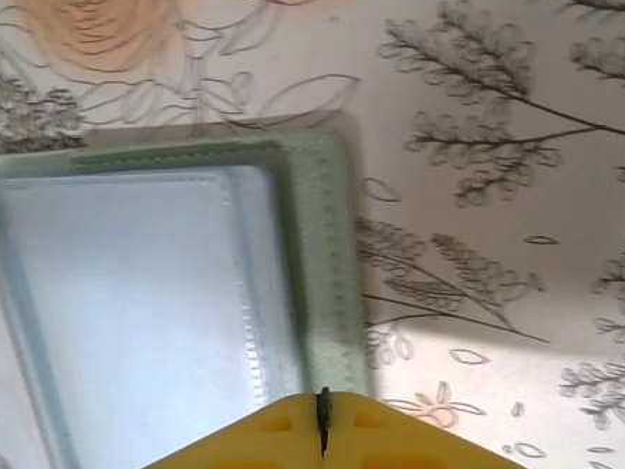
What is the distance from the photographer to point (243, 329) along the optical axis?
113mm

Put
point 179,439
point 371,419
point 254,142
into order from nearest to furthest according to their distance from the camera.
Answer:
1. point 371,419
2. point 254,142
3. point 179,439

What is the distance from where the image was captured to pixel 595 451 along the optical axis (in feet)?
0.35

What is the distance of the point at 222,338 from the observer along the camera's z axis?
115 millimetres

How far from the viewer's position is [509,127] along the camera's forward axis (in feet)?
0.30

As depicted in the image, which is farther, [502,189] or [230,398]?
[230,398]

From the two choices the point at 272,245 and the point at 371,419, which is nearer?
the point at 371,419

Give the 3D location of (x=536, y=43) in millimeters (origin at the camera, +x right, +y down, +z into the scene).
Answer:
(35, -30, 85)

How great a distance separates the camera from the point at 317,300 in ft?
0.36

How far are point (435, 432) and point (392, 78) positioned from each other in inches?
2.22

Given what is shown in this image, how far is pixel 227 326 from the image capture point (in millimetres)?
114

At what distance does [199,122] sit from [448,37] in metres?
0.05

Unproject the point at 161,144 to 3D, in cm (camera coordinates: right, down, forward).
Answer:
(-3.0, -1.8, 11.1)

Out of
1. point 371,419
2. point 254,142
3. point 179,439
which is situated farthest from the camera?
point 179,439

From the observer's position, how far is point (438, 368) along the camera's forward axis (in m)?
0.11

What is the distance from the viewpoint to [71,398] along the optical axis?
134 millimetres

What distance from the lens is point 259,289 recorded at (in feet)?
0.36

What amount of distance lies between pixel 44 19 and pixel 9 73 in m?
0.02

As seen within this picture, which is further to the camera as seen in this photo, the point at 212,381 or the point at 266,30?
the point at 212,381

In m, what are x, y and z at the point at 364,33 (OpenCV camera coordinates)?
(0.009, -0.034, 0.092)

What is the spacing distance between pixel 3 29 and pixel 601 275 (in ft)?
0.41

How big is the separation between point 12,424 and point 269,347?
81mm

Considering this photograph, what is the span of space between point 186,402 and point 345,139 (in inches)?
2.68
